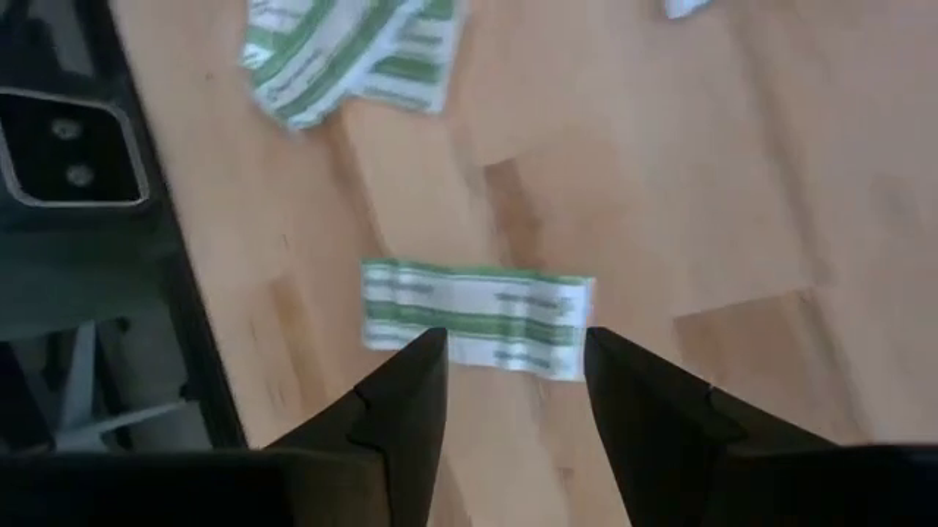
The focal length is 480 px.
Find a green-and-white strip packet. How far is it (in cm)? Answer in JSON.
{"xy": [513, 314], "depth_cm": 15.7}
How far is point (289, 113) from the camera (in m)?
0.176
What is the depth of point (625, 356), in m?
0.087
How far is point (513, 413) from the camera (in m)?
0.163
